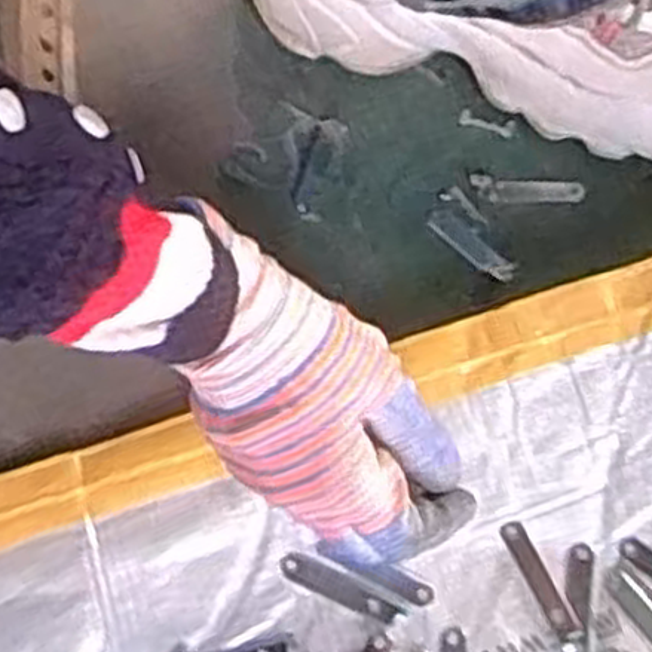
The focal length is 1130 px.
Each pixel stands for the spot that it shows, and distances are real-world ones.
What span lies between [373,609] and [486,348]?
115 millimetres

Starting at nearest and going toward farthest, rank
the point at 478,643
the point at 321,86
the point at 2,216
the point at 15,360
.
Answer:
the point at 2,216 → the point at 478,643 → the point at 15,360 → the point at 321,86

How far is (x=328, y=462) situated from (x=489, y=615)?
118 millimetres

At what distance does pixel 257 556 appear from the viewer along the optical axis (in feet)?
1.517

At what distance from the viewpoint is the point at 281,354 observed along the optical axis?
0.380 m

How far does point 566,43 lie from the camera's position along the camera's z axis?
0.490 meters

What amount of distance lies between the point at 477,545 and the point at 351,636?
0.062m

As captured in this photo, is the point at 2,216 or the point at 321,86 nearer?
the point at 2,216

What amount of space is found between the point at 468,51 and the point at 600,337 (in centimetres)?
16.1

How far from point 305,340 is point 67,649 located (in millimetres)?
172

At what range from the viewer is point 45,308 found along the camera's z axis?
0.326m

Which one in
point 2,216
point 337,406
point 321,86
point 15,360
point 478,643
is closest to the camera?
point 2,216

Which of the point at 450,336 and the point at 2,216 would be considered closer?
the point at 2,216

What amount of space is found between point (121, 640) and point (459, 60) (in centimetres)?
31.0

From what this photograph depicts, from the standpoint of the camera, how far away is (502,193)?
1.718 ft

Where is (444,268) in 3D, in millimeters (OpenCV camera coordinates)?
(54, -26, 512)

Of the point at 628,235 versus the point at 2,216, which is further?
the point at 628,235

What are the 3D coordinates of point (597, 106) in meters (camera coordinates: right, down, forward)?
(0.123, -0.099, 0.503)

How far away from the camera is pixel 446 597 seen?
450 mm

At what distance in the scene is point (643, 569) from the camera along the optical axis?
445 mm

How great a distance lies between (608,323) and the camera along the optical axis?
460 mm

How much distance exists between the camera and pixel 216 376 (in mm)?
386

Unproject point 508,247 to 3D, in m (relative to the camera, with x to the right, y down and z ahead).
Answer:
(0.083, -0.036, 0.511)
